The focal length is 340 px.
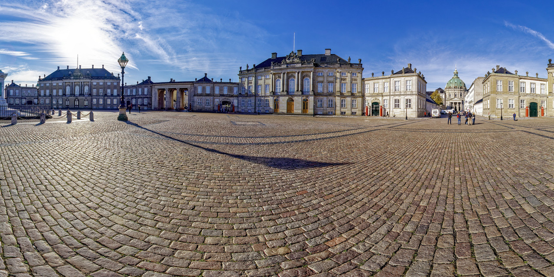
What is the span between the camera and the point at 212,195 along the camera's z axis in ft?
18.4

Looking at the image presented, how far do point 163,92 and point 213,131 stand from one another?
6409cm

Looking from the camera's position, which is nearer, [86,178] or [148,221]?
[148,221]

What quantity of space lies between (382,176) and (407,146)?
6.09 m

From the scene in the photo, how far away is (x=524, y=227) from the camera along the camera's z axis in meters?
4.54

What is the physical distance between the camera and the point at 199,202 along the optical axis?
5266 mm

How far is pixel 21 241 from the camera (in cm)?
388

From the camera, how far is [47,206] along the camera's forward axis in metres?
4.96

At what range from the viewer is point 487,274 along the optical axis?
3.42 m

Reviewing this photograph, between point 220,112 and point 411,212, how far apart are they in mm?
58354

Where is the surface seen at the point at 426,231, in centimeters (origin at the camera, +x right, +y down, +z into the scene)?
(178, 109, 433)

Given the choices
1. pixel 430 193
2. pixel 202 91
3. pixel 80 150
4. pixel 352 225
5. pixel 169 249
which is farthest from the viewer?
pixel 202 91

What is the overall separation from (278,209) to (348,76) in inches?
2318

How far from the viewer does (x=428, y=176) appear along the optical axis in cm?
734

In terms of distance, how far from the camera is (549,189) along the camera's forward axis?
641 cm

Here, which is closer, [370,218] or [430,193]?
[370,218]

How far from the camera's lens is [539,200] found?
225 inches

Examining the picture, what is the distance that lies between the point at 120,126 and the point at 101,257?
1858 cm

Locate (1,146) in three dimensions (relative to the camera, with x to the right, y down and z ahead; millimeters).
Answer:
(-9013, 227, 10867)

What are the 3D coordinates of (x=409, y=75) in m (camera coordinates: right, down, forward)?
(21.07, -10.30, 55.44)

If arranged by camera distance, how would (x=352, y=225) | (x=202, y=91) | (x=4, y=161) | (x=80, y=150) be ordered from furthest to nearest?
(x=202, y=91) → (x=80, y=150) → (x=4, y=161) → (x=352, y=225)

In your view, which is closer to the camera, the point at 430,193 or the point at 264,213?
the point at 264,213

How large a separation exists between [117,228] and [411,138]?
14.6 metres
